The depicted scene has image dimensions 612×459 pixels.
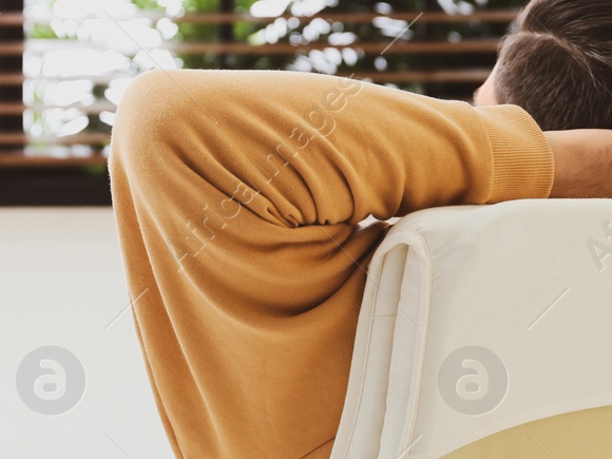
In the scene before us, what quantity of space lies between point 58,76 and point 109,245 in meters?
0.30

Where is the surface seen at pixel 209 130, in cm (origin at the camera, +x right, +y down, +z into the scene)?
(-5, -5, 62)

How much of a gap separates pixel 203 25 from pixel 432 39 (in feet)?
1.29

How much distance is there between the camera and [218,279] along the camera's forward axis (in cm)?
65

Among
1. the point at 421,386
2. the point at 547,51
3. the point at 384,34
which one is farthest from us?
the point at 384,34

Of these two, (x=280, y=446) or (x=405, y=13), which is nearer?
(x=280, y=446)

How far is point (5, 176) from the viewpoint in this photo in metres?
1.99

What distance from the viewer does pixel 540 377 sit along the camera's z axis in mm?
667

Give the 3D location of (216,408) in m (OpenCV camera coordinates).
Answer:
(-0.05, 0.10, 0.70)

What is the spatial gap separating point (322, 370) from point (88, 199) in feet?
4.40

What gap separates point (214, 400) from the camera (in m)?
0.70

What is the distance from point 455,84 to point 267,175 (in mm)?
1474

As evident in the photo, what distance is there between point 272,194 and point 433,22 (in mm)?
1467

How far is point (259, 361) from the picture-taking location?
0.69 metres

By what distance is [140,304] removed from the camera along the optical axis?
2.26 ft

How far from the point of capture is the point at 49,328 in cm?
199

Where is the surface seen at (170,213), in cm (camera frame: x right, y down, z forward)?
(-7, -1, 63)

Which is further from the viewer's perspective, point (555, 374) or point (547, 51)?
point (547, 51)

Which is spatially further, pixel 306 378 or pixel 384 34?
pixel 384 34

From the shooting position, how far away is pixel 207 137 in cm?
62

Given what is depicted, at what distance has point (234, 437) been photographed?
0.72 meters

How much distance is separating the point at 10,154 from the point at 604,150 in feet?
4.53

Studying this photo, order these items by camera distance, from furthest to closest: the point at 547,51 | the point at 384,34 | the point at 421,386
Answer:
1. the point at 384,34
2. the point at 547,51
3. the point at 421,386
